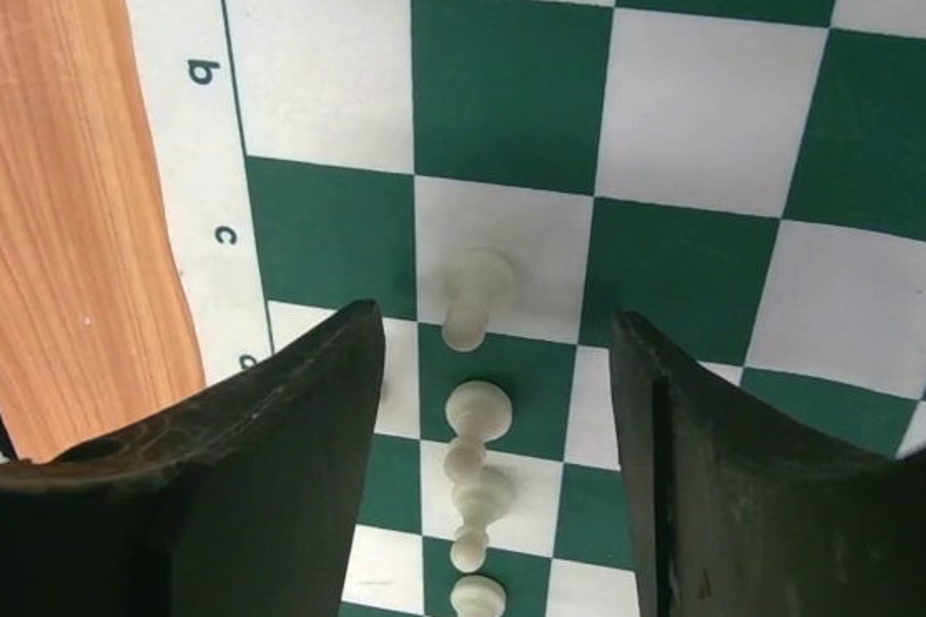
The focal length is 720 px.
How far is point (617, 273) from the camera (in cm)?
15.1
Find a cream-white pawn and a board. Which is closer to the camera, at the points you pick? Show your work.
Cream-white pawn: pixel (477, 404), depth ≈ 16.8 cm
Board: pixel (805, 87), depth ≈ 12.7 cm
Depths: 12.7 < 16.8
Answer: board
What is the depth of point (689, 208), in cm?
14.2
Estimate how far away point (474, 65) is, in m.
0.13
